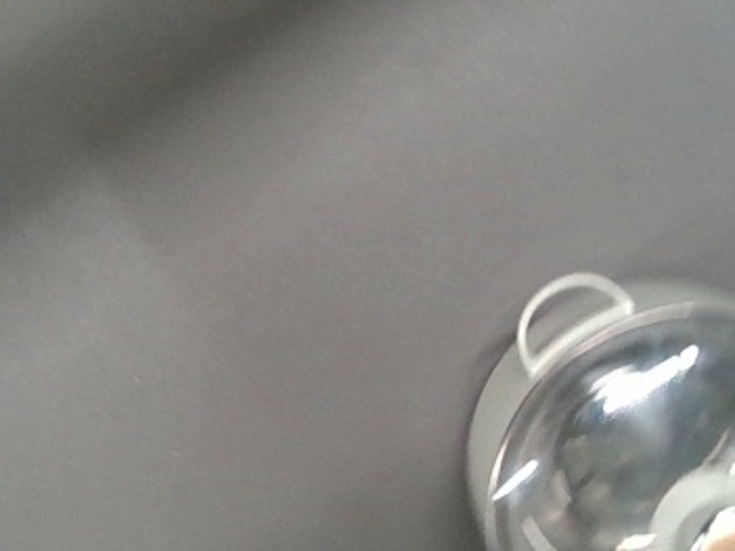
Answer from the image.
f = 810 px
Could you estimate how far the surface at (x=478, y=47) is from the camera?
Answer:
23.0in
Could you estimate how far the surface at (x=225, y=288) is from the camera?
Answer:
23.6in
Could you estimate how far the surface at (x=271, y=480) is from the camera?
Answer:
23.9in
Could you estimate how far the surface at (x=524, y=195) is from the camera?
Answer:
23.2in
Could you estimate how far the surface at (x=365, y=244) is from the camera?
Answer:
23.4in
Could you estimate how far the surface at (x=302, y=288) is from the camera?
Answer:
23.5in
